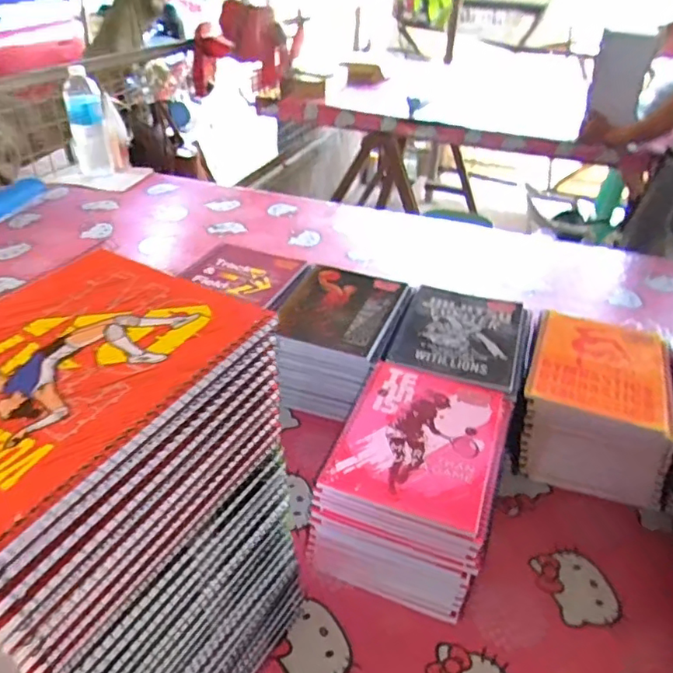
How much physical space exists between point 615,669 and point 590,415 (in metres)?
0.241

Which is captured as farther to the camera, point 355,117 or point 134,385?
point 355,117

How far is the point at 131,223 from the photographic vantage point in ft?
4.048

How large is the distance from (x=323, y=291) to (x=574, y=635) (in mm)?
484

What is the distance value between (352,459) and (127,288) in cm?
28.7

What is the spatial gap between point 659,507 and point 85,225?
3.802 ft

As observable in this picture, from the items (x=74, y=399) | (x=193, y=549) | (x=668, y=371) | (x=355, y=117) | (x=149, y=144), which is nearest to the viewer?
(x=74, y=399)

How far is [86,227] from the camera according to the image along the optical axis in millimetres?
1211

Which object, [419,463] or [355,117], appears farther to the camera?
[355,117]

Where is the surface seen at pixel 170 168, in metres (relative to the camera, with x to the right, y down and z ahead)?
(-0.493, -0.500, 1.677)

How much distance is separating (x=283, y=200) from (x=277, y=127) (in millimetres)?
1237

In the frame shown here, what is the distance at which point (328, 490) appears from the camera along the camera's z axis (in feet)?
1.704

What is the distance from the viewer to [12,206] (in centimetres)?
124.3

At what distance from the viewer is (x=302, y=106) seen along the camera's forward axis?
2113mm

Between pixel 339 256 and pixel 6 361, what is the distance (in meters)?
0.905

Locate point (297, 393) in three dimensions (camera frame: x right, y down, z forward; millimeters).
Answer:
(-51, 74, 734)

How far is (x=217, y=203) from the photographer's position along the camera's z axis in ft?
4.346

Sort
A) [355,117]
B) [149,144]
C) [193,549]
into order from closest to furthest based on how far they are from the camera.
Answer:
1. [193,549]
2. [149,144]
3. [355,117]

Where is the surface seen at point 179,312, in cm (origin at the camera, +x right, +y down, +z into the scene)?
(-9.3, -1.4, 33.5)

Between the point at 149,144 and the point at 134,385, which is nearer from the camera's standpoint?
the point at 134,385

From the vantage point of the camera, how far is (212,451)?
1.054 ft

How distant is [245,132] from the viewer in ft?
7.217

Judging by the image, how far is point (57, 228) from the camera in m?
1.188
